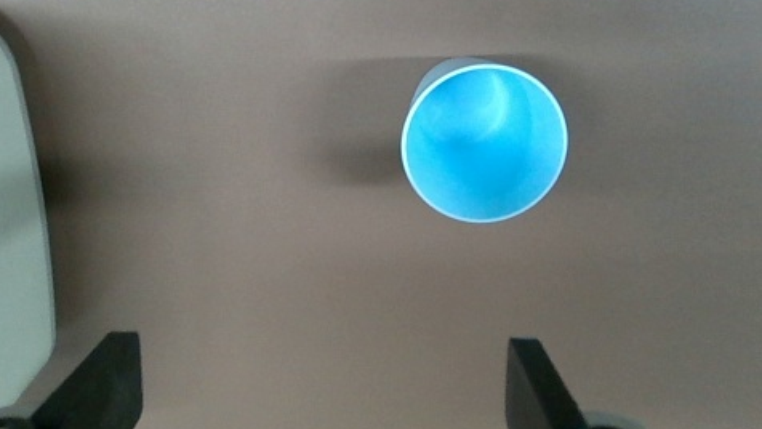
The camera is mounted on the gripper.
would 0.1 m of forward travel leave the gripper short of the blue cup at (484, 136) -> yes
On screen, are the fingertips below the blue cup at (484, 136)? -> Yes.
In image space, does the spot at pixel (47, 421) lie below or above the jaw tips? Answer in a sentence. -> The spot at pixel (47, 421) appears below the jaw tips in the frame.
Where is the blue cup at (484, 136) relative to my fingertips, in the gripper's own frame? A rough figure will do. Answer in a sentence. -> The TCP reaches the blue cup at (484, 136) after a tool-frame translation of 0.08 m to the right, 0.04 m up and 0.20 m forward.
